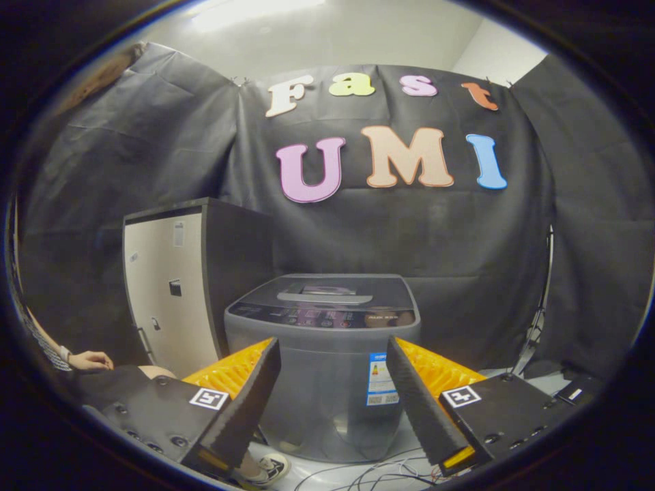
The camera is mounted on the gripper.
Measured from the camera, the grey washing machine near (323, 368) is 24.8 cm away.
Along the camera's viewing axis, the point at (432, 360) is 10.2 cm out.
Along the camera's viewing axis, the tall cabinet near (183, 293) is 32.1 cm out.
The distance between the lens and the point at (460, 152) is 65.8 cm.
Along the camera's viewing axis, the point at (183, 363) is 31.8 cm out.
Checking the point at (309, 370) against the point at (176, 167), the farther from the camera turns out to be the point at (176, 167).
